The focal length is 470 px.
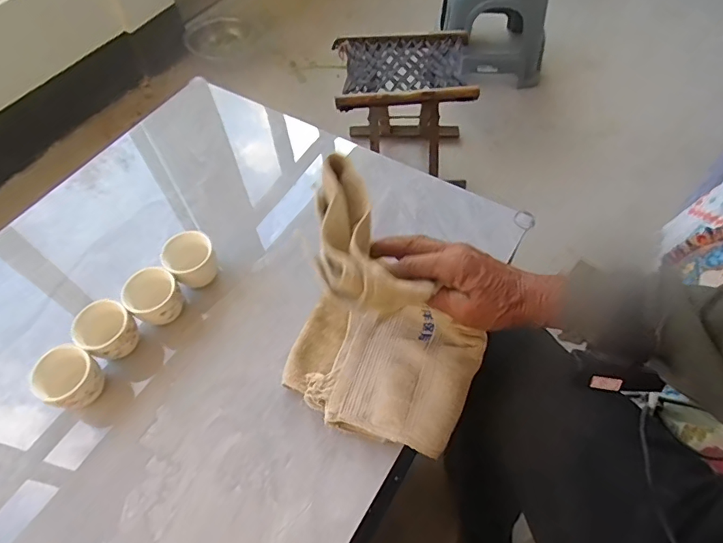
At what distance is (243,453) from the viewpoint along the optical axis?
0.468 m

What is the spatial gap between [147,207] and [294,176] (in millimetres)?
208

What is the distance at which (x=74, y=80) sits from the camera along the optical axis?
147.3 cm

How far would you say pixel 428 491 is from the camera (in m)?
0.871

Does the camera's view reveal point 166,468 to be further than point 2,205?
No

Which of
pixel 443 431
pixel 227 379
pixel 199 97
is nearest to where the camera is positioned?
pixel 443 431

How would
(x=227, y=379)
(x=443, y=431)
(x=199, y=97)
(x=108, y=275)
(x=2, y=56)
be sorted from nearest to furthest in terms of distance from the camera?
(x=443, y=431) < (x=227, y=379) < (x=108, y=275) < (x=199, y=97) < (x=2, y=56)

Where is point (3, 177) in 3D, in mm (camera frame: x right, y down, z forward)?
(-1046, -274, 1379)

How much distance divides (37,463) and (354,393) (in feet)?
1.058

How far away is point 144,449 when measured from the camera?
18.69 inches

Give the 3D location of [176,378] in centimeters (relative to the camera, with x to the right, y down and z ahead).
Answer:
(-20.3, 11.8, 51.7)

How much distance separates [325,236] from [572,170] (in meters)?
1.319

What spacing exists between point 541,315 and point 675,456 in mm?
213

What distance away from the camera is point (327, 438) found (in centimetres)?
47.2

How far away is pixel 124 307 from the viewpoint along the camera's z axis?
511mm

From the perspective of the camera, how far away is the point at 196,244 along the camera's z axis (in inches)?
21.81

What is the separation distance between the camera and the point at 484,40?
1832mm

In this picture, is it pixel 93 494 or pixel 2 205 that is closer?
pixel 93 494

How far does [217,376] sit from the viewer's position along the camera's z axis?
0.517 meters

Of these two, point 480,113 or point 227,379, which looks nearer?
point 227,379

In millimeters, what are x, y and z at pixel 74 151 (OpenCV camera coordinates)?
(-897, -376, 1475)

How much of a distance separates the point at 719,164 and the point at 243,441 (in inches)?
35.51

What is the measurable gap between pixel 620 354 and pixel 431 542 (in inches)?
24.43
